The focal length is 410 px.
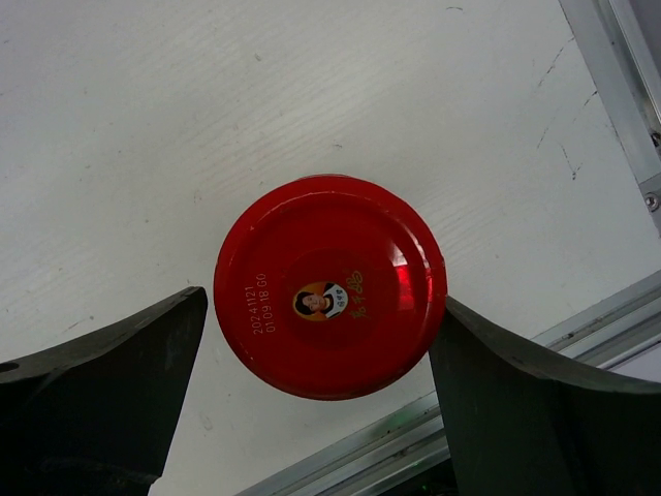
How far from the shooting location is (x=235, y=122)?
0.23 m

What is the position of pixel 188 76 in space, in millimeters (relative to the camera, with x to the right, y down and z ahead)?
(-81, -101, 229)

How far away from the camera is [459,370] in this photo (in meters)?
0.11

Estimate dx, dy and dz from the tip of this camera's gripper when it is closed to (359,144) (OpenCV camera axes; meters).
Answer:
(0.023, -0.081, 0.088)

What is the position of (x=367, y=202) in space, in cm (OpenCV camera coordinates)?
(1.0, -1.4, 10.9)

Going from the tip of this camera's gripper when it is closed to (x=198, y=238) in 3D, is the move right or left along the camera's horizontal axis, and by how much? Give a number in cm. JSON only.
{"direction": "left", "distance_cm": 7.4}

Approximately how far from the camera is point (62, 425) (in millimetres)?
71

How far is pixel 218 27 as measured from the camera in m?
0.23

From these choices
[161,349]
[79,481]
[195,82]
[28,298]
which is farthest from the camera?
[28,298]

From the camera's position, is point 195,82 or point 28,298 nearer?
point 195,82

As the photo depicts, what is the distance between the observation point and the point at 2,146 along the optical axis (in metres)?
0.23

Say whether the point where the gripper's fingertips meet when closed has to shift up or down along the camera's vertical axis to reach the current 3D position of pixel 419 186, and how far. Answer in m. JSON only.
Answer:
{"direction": "up", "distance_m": 0.057}

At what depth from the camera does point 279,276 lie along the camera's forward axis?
11.2 cm

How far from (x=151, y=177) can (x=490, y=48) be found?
0.21 meters

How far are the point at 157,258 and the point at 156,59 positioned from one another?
0.12 m

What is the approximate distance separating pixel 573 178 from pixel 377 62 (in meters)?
0.14

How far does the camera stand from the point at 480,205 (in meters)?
0.24

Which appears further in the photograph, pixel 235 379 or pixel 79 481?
pixel 235 379

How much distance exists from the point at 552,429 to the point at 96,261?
25.7 centimetres

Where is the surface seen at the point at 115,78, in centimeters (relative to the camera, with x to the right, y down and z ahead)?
(-12.3, -10.1, 22.9)

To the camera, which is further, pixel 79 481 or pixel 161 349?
pixel 161 349

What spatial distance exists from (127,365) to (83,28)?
0.723 feet

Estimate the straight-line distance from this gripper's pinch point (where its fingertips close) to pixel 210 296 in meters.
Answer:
0.12

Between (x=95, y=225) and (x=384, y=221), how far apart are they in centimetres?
20.7

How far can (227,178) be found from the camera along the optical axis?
240 mm

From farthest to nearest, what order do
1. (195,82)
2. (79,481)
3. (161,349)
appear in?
(195,82)
(161,349)
(79,481)

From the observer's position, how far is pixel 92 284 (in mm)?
250
